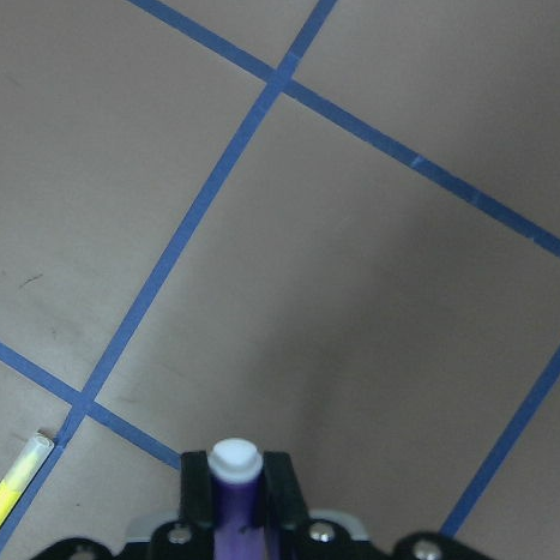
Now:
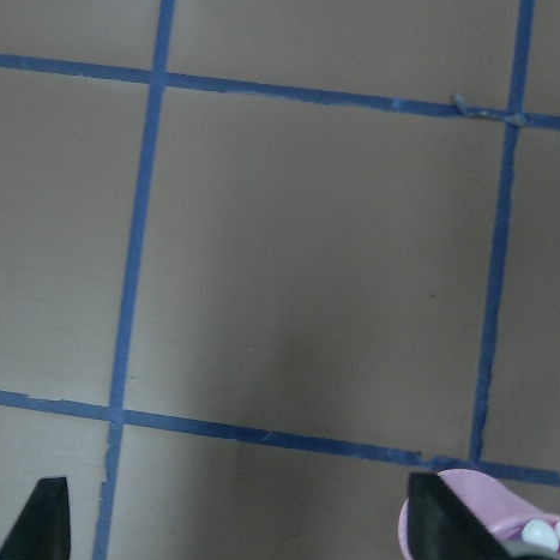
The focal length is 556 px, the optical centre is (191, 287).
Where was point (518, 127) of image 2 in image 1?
out of view
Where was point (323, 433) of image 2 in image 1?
out of view
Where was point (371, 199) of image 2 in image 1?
out of view
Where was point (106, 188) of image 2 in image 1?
[505, 374]
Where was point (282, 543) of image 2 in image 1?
out of view
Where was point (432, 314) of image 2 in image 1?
out of view
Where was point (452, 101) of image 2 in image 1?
out of view
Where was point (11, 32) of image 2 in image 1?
[476, 158]
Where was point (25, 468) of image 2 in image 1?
out of view
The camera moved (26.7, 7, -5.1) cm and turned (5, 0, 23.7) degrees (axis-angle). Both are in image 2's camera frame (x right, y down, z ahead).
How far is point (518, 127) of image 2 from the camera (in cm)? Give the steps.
Same point in image 1: out of view, so can't triangulate
Depth ≈ 37.8 cm
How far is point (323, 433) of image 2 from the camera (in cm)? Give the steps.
Same point in image 1: out of view, so can't triangulate
Depth ≈ 37.7 cm
